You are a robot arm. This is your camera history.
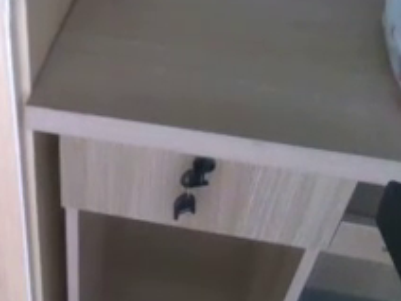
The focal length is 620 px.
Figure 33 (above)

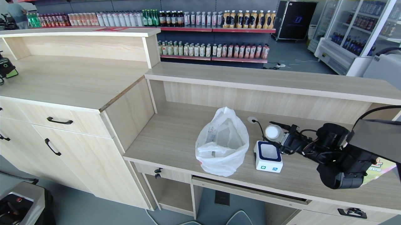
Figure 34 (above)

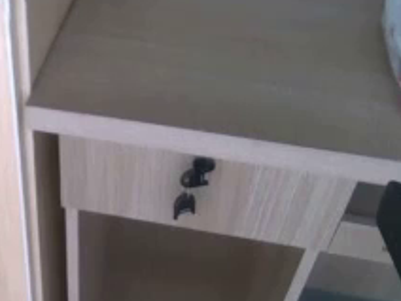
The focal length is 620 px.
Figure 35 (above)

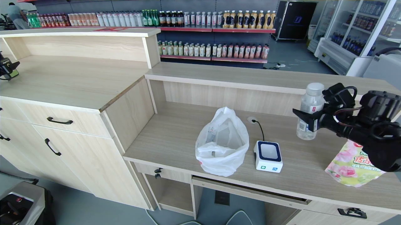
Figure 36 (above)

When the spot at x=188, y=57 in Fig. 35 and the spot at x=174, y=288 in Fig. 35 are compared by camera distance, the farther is the spot at x=174, y=288 in Fig. 35.
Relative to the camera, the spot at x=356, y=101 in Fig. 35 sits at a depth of 0.658 metres.
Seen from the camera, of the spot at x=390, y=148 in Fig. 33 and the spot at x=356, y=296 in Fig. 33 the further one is the spot at x=356, y=296 in Fig. 33.
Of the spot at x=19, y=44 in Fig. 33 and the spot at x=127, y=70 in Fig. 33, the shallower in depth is the spot at x=19, y=44 in Fig. 33.
